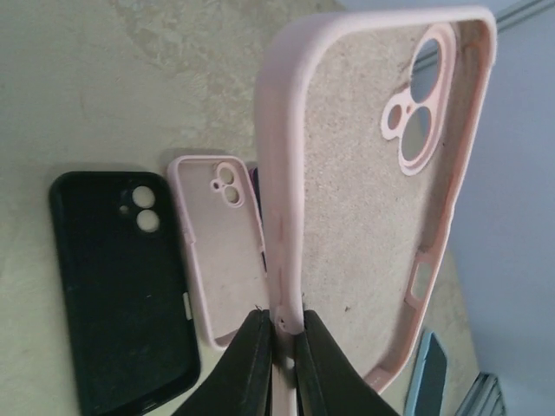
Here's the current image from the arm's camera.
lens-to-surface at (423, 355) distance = 48.9 centimeters
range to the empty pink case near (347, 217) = 9.9 centimeters
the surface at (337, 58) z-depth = 7.7 centimeters
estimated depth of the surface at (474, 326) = 74.6 centimeters
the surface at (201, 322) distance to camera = 24.9 centimeters
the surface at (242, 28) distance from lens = 36.6 centimeters
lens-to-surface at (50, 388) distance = 17.9 centimeters
